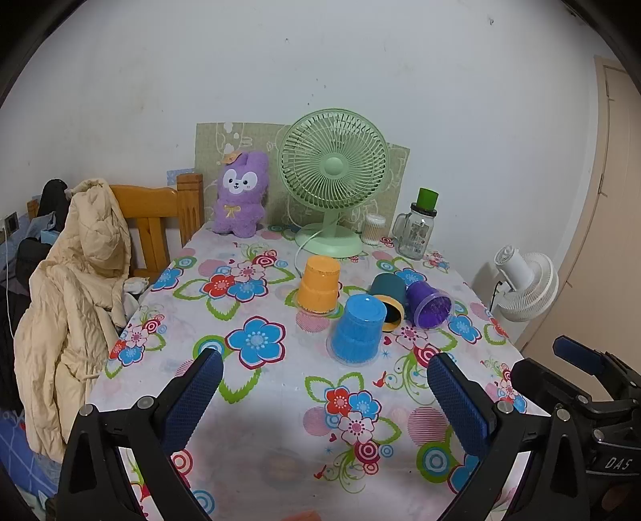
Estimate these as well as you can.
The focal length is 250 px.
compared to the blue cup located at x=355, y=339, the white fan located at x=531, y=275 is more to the right in this shot.
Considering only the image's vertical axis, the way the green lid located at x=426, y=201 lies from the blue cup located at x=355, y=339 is up.
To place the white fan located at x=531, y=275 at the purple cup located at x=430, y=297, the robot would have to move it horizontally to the left in the image.
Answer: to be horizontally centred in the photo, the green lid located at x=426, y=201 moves left.
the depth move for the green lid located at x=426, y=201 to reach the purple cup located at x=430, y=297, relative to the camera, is closer
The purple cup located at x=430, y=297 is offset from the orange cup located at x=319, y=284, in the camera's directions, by 0.177 m to the right, 0.021 m down and 0.003 m back.
